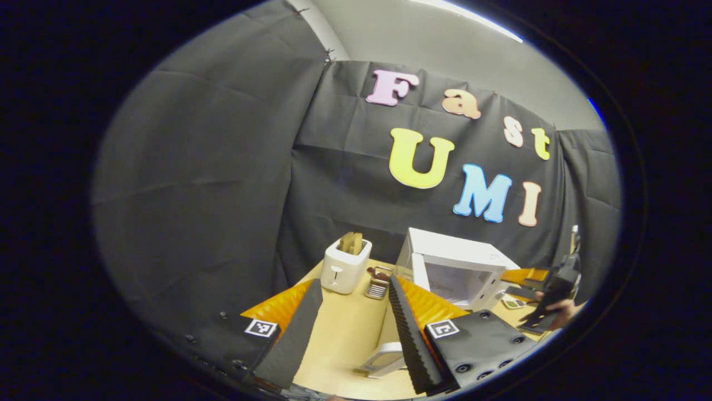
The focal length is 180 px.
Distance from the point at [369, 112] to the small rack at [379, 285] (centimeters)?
95.1
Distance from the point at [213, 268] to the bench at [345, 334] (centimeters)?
57.7
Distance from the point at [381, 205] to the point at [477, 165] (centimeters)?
62.6
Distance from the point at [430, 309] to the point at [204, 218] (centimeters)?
70.3
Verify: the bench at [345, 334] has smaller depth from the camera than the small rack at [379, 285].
yes
